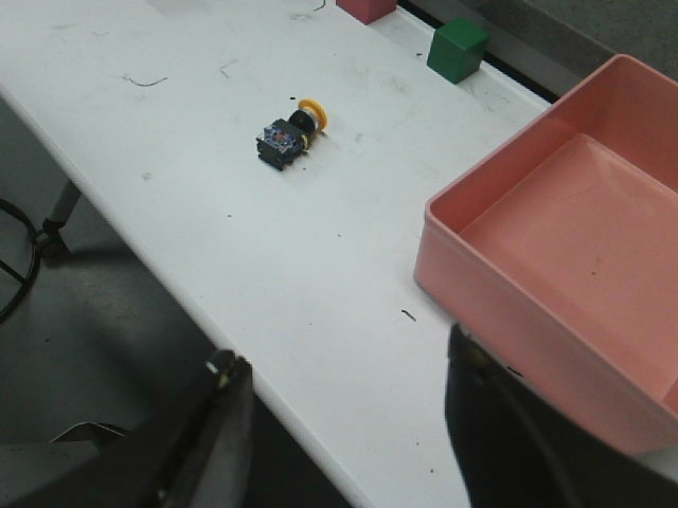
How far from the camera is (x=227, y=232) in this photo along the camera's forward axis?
1.600 feet

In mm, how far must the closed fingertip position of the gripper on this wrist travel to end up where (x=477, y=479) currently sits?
33

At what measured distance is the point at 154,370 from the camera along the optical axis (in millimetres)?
1191

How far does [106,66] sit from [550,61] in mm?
508

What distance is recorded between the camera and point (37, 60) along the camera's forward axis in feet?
1.95

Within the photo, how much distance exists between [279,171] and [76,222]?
1069 mm

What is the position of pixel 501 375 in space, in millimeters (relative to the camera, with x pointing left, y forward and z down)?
(-30, 94, 24)

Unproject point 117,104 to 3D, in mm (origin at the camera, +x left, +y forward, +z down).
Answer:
(236, 566, -148)

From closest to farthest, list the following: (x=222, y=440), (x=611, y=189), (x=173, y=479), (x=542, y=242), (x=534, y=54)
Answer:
(x=173, y=479)
(x=222, y=440)
(x=542, y=242)
(x=611, y=189)
(x=534, y=54)

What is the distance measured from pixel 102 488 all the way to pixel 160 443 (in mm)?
12

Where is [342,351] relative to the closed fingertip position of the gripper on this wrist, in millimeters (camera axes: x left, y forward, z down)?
(-3, 315, 59)

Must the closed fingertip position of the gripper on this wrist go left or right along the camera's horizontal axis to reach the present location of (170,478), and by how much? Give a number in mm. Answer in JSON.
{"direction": "left", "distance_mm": 25}

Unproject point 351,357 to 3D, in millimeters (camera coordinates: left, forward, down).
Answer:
(-13, 430, 95)

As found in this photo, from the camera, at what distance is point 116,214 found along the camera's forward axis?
1.600 ft

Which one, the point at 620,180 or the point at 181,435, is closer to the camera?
the point at 181,435

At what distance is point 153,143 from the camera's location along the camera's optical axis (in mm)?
540

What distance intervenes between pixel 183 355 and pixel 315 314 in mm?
862

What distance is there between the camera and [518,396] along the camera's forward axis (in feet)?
0.28

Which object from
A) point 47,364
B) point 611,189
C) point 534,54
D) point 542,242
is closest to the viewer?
point 542,242

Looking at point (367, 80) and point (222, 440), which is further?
point (367, 80)

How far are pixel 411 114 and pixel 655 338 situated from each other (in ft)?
1.09

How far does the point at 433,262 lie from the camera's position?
42.8cm

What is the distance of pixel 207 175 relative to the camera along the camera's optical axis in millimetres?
523

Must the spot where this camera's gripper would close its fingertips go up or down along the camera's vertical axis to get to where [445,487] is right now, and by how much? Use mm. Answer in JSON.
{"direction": "down", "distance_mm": 146}

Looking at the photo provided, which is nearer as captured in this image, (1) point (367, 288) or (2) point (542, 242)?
(1) point (367, 288)

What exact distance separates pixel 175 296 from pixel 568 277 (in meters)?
0.36

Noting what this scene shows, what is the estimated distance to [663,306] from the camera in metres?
0.48
